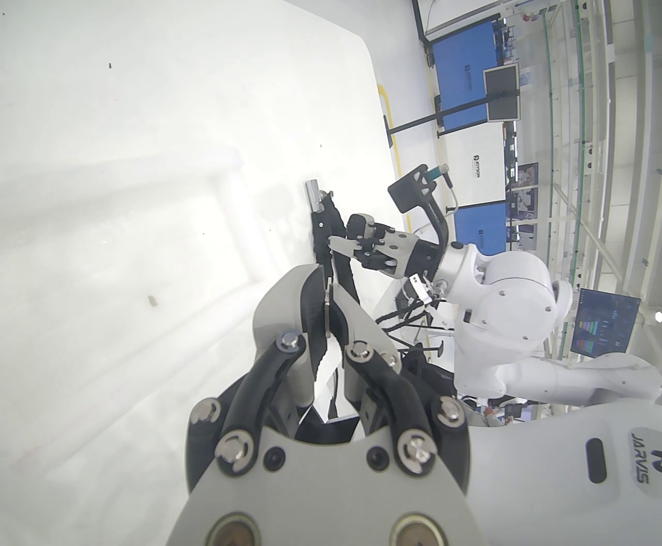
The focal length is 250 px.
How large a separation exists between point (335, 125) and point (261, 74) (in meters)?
0.186

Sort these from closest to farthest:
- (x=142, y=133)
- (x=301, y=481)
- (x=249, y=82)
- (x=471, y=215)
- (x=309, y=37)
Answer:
(x=301, y=481) → (x=142, y=133) → (x=249, y=82) → (x=309, y=37) → (x=471, y=215)

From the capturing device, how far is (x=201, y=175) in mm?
252

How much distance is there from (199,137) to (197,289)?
0.161 m

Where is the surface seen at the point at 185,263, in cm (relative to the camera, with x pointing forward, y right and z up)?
(23.1, -13.4, 1.8)

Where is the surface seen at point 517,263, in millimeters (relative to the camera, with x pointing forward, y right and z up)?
(275, 219, 22)

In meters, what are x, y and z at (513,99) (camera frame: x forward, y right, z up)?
(1.781, 1.446, 1.420)

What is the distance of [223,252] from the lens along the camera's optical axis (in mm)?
267

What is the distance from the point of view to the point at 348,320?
0.352 ft

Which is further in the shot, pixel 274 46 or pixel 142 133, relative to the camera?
pixel 274 46

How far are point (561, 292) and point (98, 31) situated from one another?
1.641ft

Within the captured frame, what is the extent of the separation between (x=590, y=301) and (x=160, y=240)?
497.5cm

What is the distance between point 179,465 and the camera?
236 mm

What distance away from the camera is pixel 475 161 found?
370.4 centimetres

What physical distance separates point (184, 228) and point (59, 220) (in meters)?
0.088

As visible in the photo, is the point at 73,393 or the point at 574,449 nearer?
the point at 73,393

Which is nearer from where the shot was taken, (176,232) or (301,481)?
(301,481)

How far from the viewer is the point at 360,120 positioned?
0.552 m

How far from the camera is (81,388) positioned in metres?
0.166

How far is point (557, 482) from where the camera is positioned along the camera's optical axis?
30.5 centimetres

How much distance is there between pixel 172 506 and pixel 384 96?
3.154m

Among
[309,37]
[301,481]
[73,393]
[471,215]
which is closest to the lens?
[301,481]

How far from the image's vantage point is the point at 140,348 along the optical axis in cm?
19.8
